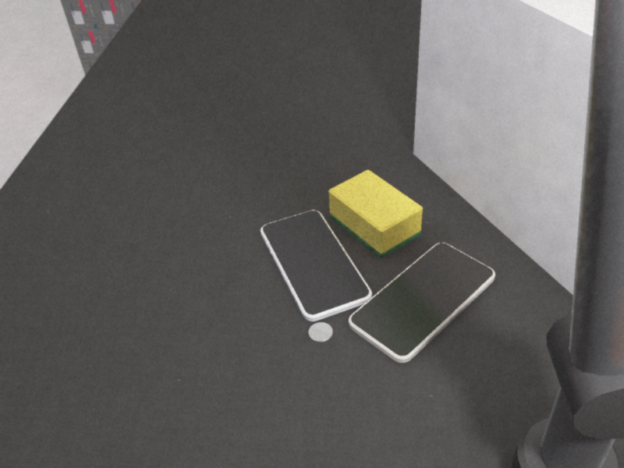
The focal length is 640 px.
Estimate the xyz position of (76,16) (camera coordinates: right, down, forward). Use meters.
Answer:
(-0.635, -0.584, 1.733)

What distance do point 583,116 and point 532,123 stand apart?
0.062 metres

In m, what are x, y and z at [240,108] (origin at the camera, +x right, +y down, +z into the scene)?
(-0.098, -0.172, 0.883)

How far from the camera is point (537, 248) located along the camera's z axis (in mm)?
626

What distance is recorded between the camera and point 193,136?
839 millimetres

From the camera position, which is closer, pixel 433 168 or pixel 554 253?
pixel 554 253

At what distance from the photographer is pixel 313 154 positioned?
79.4cm

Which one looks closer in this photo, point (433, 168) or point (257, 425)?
point (257, 425)

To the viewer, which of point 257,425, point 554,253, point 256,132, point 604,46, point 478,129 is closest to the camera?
point 604,46

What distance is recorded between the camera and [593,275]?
311 millimetres

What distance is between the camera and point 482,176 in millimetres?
667

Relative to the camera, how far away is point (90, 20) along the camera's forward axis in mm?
1736

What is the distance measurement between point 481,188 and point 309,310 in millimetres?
230

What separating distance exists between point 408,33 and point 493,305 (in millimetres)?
568

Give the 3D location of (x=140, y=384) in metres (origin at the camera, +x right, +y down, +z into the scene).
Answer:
(-0.148, 0.131, 0.557)

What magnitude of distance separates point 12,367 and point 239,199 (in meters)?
0.292

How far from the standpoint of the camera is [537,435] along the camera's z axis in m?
0.462

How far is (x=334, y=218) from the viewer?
69.6 cm

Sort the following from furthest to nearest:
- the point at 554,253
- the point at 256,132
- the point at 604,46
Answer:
the point at 256,132 → the point at 554,253 → the point at 604,46

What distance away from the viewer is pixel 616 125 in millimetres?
251

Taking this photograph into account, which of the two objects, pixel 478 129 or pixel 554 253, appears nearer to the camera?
pixel 554 253

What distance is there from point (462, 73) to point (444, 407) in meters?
0.322

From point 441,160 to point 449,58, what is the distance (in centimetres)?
12.4
